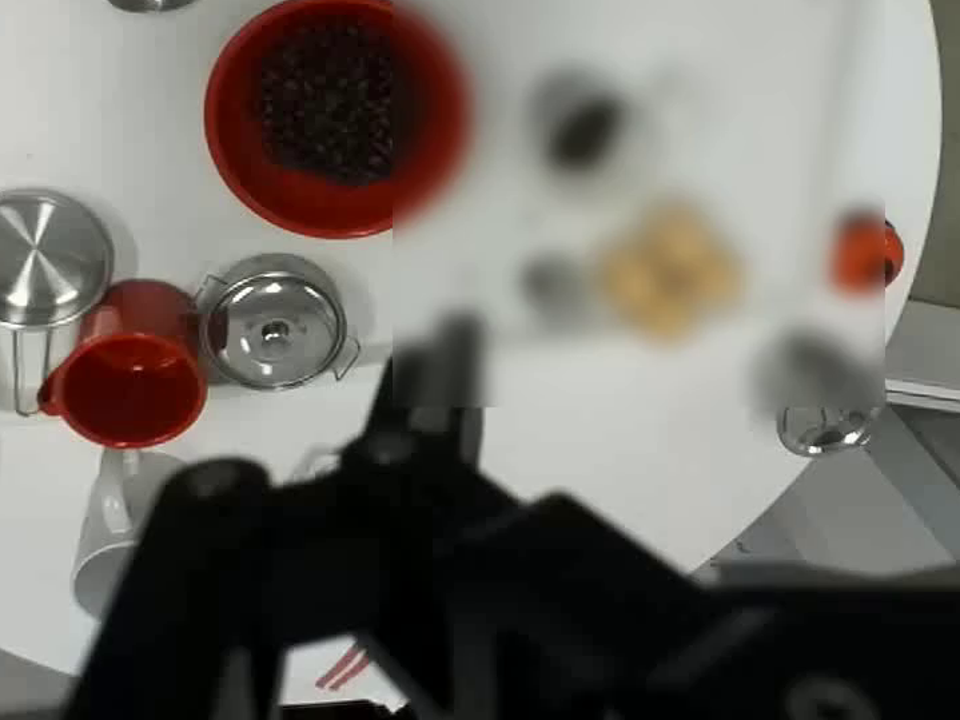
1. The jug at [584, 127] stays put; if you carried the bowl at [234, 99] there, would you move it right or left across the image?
right
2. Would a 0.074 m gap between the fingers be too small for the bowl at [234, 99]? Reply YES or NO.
YES
